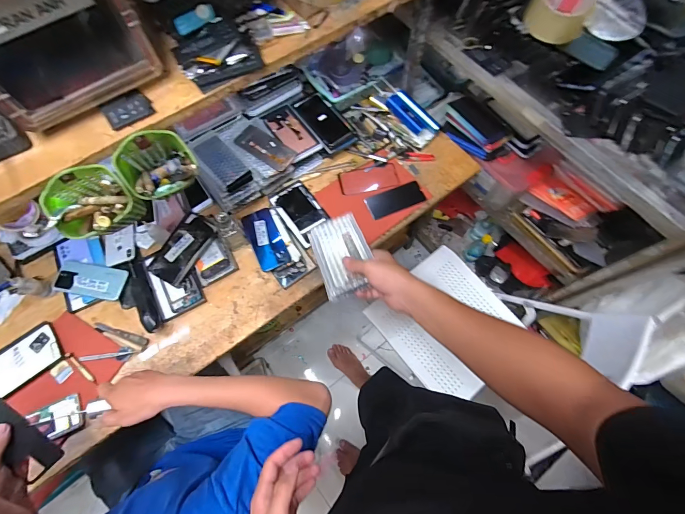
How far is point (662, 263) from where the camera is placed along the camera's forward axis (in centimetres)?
65.0

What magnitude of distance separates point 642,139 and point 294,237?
0.729m

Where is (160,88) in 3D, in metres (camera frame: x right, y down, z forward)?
(-0.278, -0.256, 0.513)

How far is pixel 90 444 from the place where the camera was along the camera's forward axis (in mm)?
689

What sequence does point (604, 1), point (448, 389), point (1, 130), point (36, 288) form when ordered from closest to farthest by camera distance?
point (1, 130) → point (604, 1) → point (36, 288) → point (448, 389)

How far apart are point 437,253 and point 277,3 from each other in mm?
818

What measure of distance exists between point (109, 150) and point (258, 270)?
41.2 cm

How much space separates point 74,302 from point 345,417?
96.8cm

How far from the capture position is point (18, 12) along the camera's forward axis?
0.371 meters

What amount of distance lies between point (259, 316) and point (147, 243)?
1.127 feet

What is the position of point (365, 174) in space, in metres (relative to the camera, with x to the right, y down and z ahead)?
(0.062, -0.221, 0.902)

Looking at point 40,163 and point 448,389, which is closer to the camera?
point 40,163

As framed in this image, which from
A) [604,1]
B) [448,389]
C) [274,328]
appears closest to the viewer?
[604,1]

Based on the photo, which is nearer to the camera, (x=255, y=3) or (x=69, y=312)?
(x=255, y=3)

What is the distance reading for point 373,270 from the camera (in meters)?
0.519

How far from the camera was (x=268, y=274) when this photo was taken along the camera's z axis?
0.822m

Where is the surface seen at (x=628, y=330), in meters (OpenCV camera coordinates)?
(0.609, 0.157, 0.716)

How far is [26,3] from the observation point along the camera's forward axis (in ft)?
1.216

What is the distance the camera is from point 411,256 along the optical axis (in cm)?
156.6

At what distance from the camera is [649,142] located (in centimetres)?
62.0

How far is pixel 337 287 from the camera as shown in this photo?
21.92 inches

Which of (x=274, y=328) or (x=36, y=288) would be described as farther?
(x=274, y=328)

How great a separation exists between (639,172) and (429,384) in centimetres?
71.9
